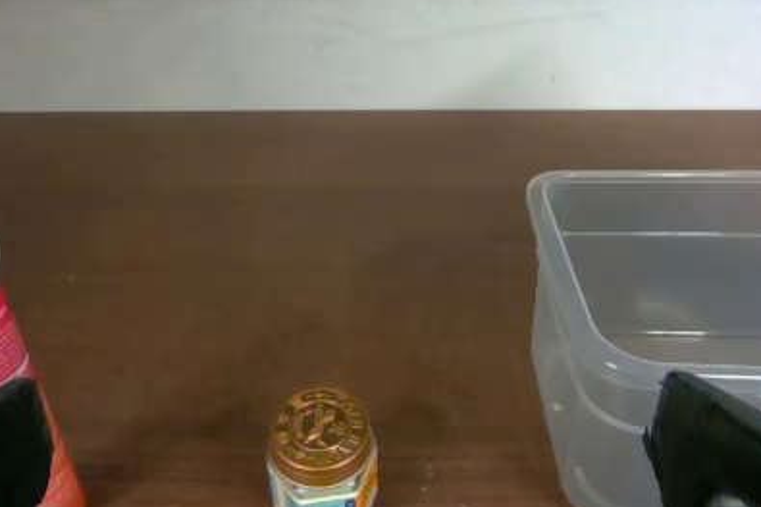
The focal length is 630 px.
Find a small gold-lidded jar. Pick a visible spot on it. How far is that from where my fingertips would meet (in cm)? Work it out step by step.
Where the fingertips would meet: at (350, 409), depth ~ 9.5 cm
Small gold-lidded jar: at (322, 440), depth ~ 23.7 cm
Ahead = object depth - fingertip depth = 23.7 - 9.5 = 14.2 cm
Right of the fingertips ~ -1.2 cm
Down from the fingertips ~ 6.2 cm
Total distance = sqrt(ahead**2 + right**2 + down**2) = sqrt(14.2**2 + (-1.2)**2 + 6.2**2) = 15.5 cm
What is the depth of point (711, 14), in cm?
57.6
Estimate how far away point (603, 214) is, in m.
0.300
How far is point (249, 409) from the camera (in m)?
0.315
